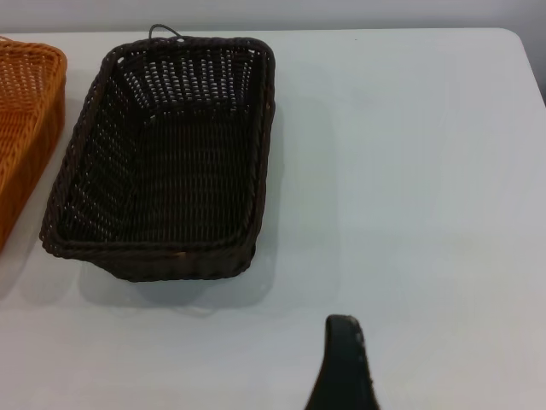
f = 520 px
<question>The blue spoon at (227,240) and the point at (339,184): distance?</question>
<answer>not in view</answer>
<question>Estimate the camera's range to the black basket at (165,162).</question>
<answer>60.8 centimeters</answer>
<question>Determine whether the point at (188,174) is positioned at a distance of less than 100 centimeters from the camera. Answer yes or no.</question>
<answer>yes</answer>
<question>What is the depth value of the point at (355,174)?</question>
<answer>59.5 centimeters</answer>
